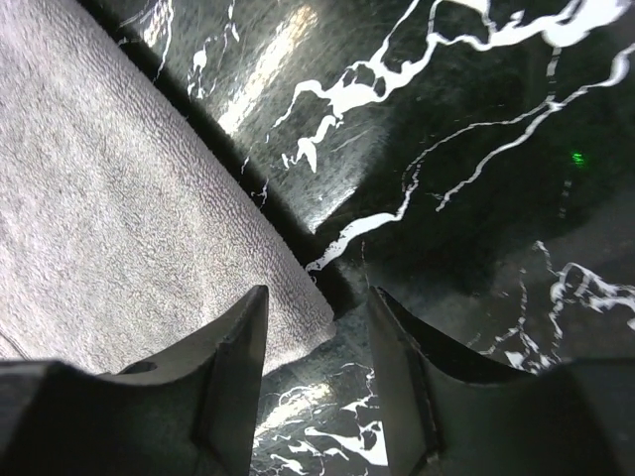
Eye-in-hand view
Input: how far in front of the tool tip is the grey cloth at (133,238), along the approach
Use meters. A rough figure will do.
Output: 0.04 meters
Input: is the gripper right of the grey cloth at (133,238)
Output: Yes
